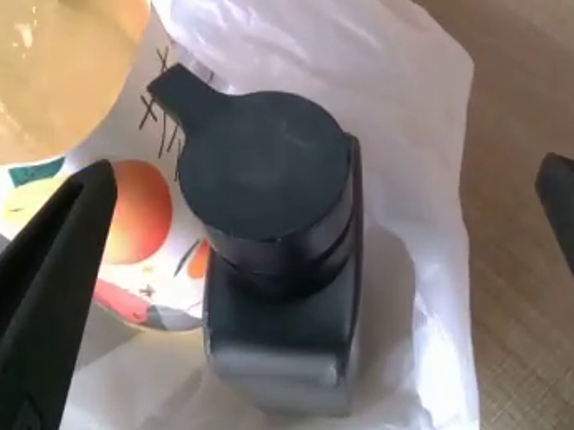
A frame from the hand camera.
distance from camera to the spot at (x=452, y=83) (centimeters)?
22.5
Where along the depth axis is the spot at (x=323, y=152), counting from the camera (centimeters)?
10.2
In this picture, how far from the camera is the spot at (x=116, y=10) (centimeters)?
11.0
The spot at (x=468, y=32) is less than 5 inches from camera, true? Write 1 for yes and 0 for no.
0
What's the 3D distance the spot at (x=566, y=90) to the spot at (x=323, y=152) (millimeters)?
215
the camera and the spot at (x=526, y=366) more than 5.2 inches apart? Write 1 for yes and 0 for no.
1
